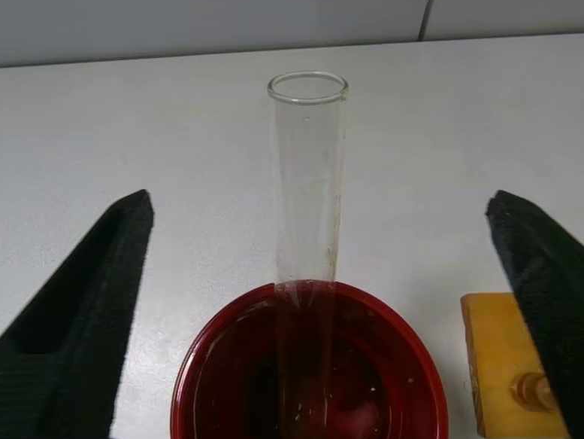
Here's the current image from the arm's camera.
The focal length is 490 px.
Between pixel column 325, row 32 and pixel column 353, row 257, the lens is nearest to pixel column 353, row 257.
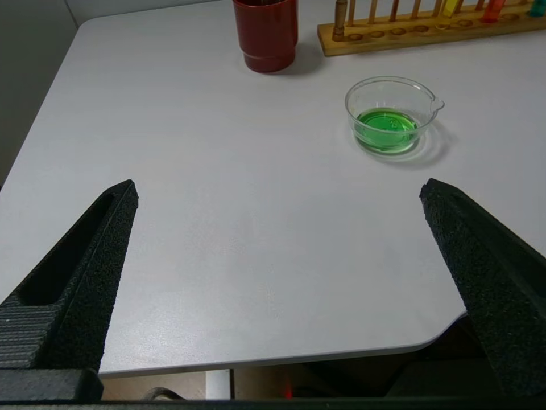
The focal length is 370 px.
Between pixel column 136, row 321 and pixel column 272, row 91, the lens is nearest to pixel column 136, row 321.
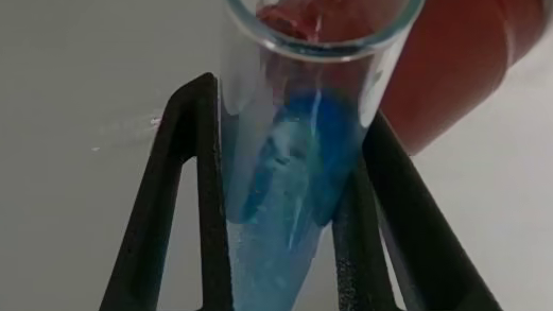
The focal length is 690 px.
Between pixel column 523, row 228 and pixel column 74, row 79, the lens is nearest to pixel column 523, row 228.
